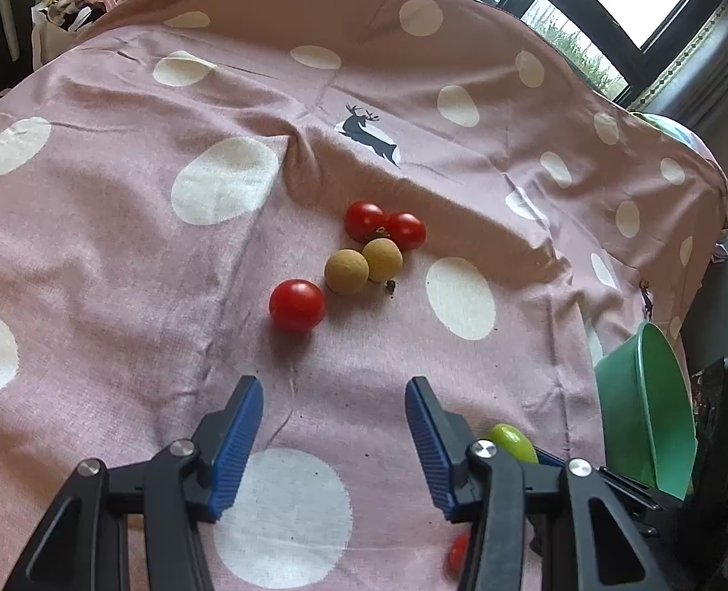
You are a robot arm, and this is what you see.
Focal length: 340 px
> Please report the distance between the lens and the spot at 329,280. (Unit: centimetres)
The spot at 329,280 sits about 18.6 centimetres away.
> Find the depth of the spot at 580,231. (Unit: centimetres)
Close to 42.9 centimetres.
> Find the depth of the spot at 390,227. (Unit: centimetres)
Looks like 22.0 centimetres.
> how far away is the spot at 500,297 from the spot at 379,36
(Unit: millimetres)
roughly 396 millimetres
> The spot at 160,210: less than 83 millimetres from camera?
nope
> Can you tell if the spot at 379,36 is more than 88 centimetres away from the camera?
nope
